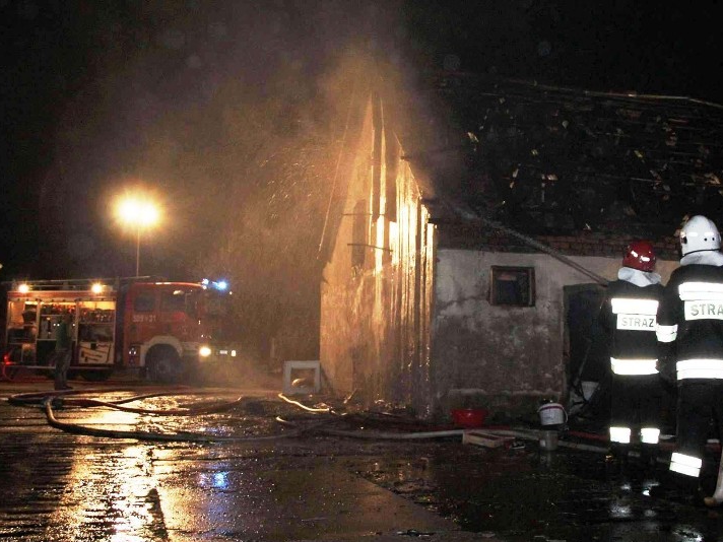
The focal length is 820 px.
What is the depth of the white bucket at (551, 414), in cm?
948.4
